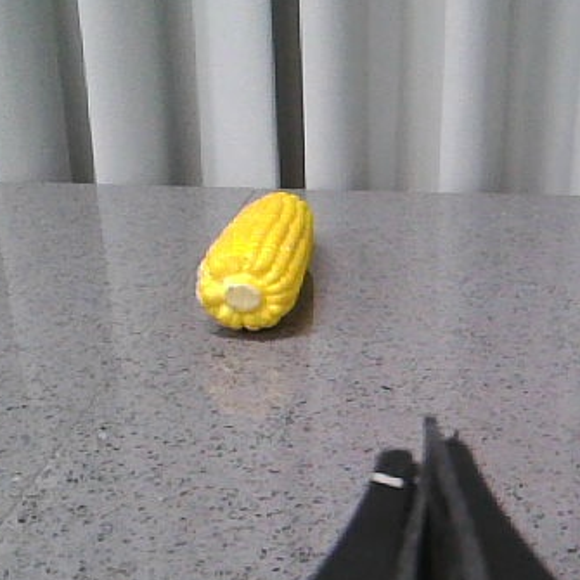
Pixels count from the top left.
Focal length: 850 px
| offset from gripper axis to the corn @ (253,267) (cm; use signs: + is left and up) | [+8, -7] |
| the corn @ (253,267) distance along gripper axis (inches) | 12 |
